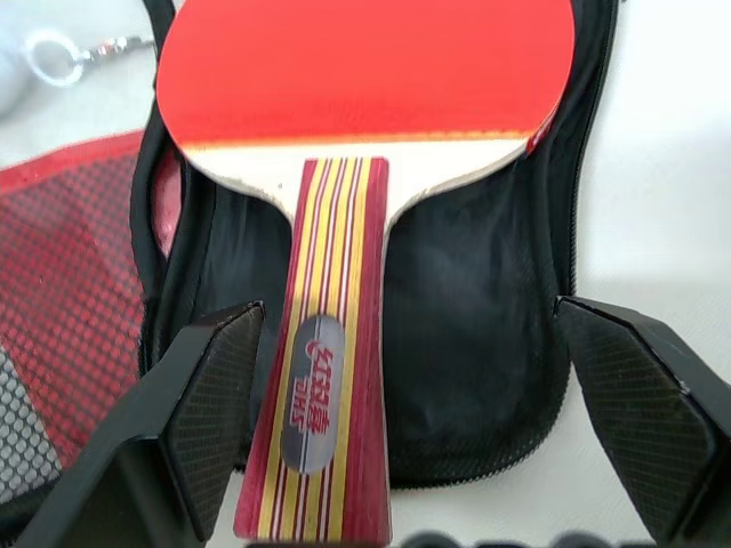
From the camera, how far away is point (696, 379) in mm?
66

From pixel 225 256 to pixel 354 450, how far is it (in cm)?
8.4

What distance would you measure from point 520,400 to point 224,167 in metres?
0.113

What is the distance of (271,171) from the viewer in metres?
0.137

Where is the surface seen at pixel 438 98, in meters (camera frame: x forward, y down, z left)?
(0.137, -0.053, -0.024)

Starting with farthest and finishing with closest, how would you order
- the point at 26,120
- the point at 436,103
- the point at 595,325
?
the point at 26,120 > the point at 436,103 > the point at 595,325

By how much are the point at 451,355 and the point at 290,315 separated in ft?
0.167

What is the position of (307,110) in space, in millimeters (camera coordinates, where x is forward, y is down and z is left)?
(143, -52, 17)

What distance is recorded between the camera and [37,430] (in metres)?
0.135

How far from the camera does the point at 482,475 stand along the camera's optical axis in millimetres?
126

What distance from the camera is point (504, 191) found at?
0.145m

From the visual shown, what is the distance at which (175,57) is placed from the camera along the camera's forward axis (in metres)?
0.157

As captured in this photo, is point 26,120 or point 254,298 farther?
point 26,120

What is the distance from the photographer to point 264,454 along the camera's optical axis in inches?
3.88

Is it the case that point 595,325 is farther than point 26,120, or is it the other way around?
point 26,120

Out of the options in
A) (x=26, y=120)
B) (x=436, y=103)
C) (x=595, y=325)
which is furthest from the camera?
(x=26, y=120)

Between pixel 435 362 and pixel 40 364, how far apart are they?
0.125 m

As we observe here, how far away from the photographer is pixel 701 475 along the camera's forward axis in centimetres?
6.1

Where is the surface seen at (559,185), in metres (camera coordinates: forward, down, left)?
(0.149, -0.029, -0.066)

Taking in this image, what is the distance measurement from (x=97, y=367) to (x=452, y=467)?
0.369ft

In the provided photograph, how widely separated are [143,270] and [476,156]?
0.114 m

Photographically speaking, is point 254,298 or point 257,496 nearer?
point 257,496

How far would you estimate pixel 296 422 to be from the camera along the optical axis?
0.100 metres
